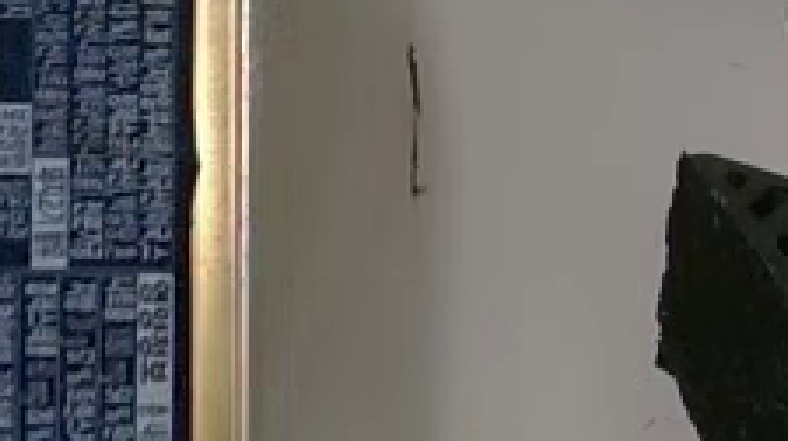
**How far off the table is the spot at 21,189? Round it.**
~6 cm

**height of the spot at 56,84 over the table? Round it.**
~6 cm

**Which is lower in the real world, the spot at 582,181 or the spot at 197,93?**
The spot at 582,181

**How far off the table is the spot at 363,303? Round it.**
~0 cm

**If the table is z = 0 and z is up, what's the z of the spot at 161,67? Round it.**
~6 cm

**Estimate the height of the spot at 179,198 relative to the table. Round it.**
~6 cm

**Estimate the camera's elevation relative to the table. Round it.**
~21 cm

